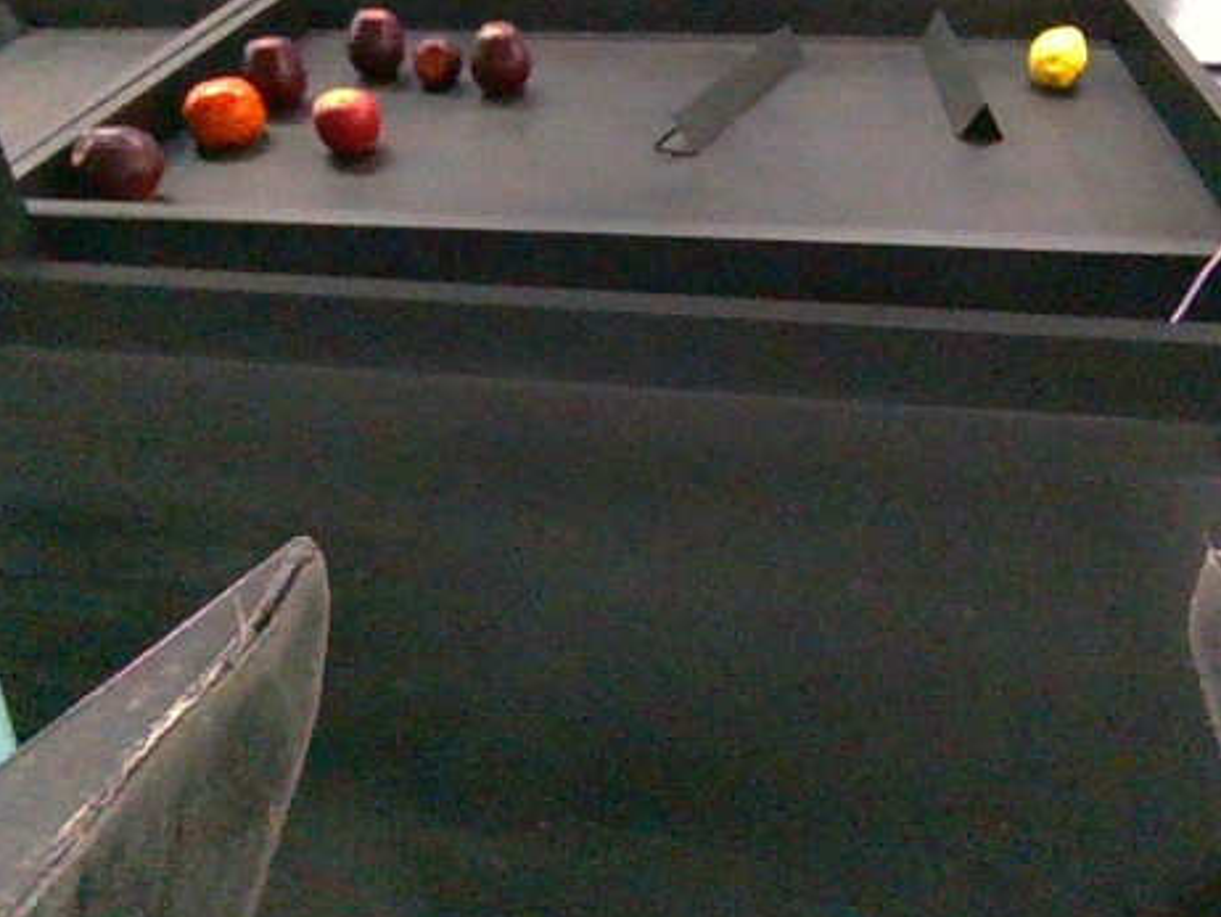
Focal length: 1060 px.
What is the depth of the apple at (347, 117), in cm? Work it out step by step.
True size: about 7.9 cm
Endpoints: (347, 88), (347, 157)
Size in the image = 157 - 88 = 69 px
Distance from the camera = focal length * true size / size in the image = 1060 * 7.9 / 69 = 121.4 cm
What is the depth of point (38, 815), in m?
0.066
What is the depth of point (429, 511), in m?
0.706
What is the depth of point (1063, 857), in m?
0.498
